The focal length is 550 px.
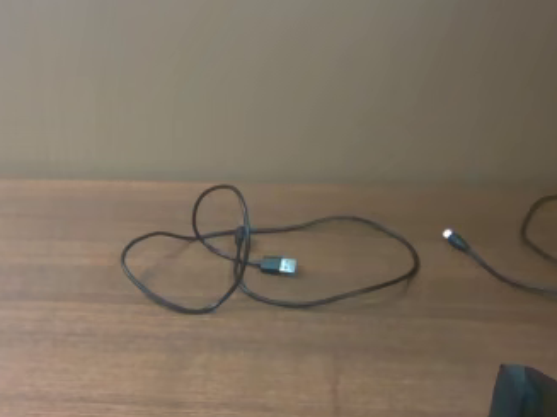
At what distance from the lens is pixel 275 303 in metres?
0.433

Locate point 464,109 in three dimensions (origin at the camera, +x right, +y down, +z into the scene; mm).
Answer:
(202, -109, 618)

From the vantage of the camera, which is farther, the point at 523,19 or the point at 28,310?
the point at 523,19

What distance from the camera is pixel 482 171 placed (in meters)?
0.652

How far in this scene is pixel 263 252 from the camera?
50.1 cm

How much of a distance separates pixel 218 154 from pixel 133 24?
0.168 meters

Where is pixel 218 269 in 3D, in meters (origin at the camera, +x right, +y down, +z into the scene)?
(-0.052, 0.052, 0.472)

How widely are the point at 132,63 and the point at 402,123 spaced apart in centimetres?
30.4

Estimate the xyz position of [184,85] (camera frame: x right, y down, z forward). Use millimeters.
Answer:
(-103, -134, 592)

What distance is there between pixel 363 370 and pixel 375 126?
0.321 meters

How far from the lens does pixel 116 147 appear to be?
620mm

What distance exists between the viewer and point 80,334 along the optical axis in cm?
38.9

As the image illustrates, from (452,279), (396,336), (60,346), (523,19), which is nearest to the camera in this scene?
(60,346)

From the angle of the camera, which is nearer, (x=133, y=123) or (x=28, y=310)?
(x=28, y=310)

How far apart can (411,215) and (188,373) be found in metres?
0.306

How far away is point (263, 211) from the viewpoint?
56.9 centimetres

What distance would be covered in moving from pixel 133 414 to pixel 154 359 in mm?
47

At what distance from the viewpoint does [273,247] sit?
50.8cm

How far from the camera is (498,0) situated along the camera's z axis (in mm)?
568

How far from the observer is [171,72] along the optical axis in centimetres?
58.5

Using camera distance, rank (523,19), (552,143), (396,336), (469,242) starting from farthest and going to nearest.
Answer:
(552,143) → (523,19) → (469,242) → (396,336)

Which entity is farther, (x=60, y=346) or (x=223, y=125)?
(x=223, y=125)

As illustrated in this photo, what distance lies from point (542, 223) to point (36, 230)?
499 mm
